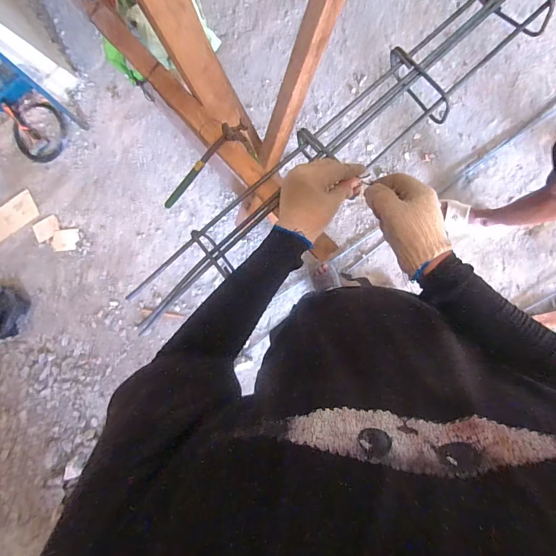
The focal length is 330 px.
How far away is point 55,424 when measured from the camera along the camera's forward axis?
182.0cm

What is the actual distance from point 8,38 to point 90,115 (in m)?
0.405

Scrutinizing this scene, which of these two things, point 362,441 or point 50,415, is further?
point 50,415

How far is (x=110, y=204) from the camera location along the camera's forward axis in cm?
169.9

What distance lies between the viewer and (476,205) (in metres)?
1.360

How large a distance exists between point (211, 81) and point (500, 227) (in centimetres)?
131.9

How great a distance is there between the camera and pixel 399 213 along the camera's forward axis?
37.4cm

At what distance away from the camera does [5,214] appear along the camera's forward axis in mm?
1849

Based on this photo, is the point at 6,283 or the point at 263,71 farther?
the point at 6,283

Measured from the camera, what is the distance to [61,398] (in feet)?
5.892

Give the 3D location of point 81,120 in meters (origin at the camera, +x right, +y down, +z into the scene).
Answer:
(-1.034, -0.838, 1.742)

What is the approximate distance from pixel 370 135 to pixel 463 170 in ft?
1.404

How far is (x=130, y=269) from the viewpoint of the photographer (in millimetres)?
1696

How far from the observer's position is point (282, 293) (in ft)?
4.929

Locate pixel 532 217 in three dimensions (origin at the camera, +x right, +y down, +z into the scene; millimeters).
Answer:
(872, -210, 1081)

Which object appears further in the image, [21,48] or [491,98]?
[21,48]

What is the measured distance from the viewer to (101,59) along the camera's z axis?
170.4cm

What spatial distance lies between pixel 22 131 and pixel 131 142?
2.114 feet

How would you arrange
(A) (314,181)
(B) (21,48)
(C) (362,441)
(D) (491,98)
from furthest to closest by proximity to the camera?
(B) (21,48) > (D) (491,98) > (A) (314,181) > (C) (362,441)

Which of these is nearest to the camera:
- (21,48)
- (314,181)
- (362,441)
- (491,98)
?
(362,441)

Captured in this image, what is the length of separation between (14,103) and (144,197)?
89.8cm

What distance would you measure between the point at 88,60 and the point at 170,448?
2143mm

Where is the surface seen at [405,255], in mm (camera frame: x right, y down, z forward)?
(152, -29, 383)
